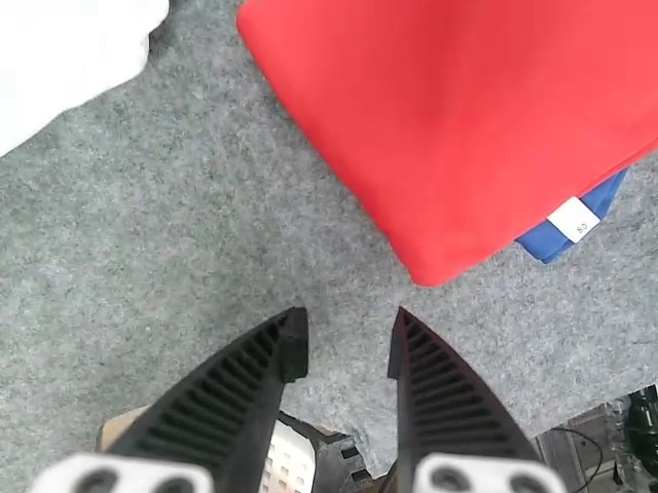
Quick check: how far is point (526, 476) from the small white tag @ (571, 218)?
Just about 15.3 cm.
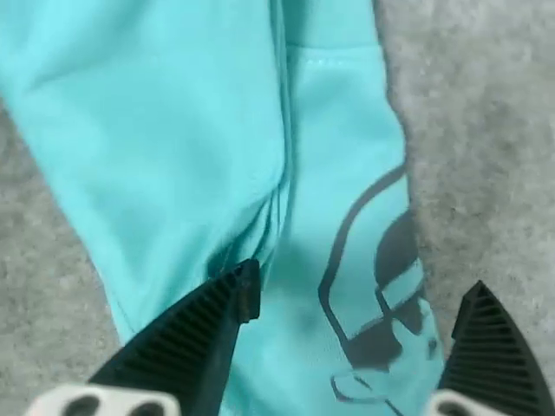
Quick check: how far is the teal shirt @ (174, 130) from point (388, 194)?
Just about 7.6 cm.
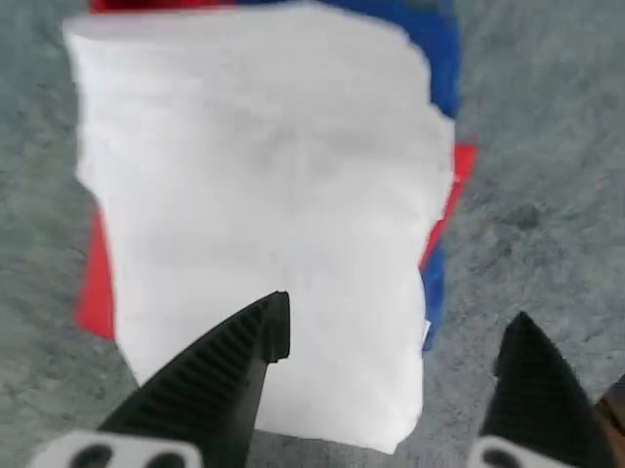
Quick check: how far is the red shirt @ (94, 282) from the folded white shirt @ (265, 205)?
Just about 9.8 cm.
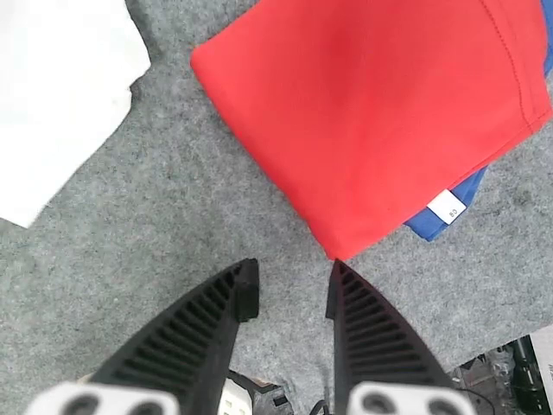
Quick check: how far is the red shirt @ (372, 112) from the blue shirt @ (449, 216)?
Just about 7.3 cm.
